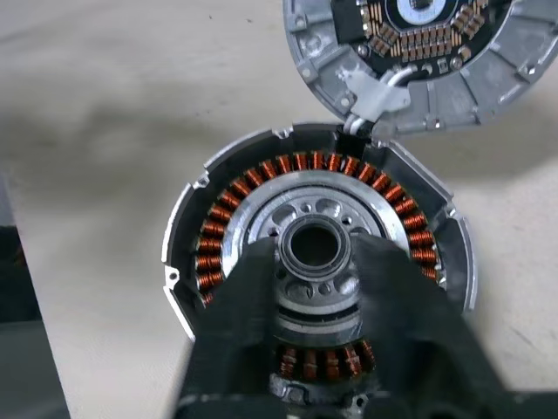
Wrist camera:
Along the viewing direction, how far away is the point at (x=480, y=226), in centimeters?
13.6 cm

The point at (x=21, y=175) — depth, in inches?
6.4 in

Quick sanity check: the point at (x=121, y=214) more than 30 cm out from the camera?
no

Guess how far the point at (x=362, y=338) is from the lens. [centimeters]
9.6 cm

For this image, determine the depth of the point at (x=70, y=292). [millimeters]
136 mm

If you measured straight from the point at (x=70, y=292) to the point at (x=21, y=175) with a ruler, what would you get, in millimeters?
71 mm

